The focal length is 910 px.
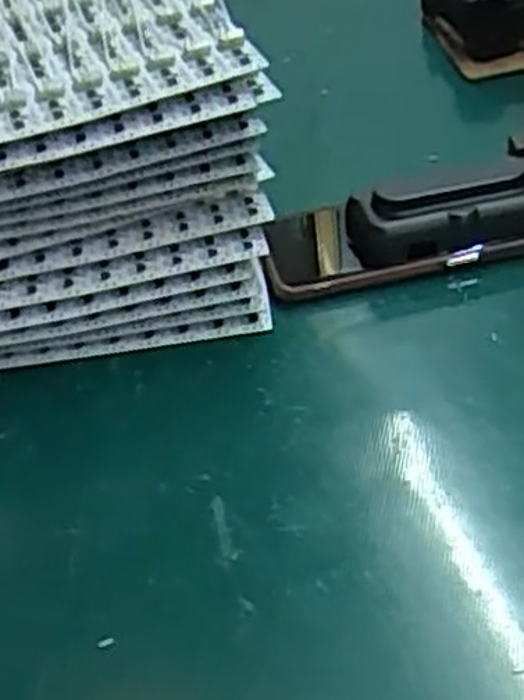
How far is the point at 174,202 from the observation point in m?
0.476

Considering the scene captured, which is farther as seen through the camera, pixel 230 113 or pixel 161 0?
pixel 161 0

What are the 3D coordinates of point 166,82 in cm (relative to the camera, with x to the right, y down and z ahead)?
(-4.3, -12.2, 45.1)

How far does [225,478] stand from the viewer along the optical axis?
396 mm

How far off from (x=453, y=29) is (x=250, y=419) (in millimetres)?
445

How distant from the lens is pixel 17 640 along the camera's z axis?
1.115ft

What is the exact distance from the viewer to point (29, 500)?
404 mm

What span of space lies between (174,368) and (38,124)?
0.415 ft

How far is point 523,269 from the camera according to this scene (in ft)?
1.627

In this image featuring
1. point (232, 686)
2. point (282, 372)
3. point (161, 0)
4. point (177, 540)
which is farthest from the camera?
point (161, 0)

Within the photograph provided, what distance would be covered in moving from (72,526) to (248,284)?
0.154 m

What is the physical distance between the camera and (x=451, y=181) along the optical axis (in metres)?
0.486

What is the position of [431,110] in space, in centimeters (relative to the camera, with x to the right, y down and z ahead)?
(20.9, -28.7, 115.2)

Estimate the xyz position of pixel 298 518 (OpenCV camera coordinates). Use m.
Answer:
(0.015, 0.070, 0.374)

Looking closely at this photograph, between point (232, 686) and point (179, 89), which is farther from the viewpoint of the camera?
point (179, 89)

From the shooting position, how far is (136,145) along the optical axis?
445mm

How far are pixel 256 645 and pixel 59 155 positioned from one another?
0.240 meters

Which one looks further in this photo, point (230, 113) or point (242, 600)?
point (230, 113)

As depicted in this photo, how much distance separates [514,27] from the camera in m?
0.682

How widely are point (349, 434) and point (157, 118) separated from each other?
171 millimetres

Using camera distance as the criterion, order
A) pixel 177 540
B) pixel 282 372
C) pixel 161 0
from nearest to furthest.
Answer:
1. pixel 177 540
2. pixel 282 372
3. pixel 161 0

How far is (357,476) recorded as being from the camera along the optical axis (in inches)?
15.14
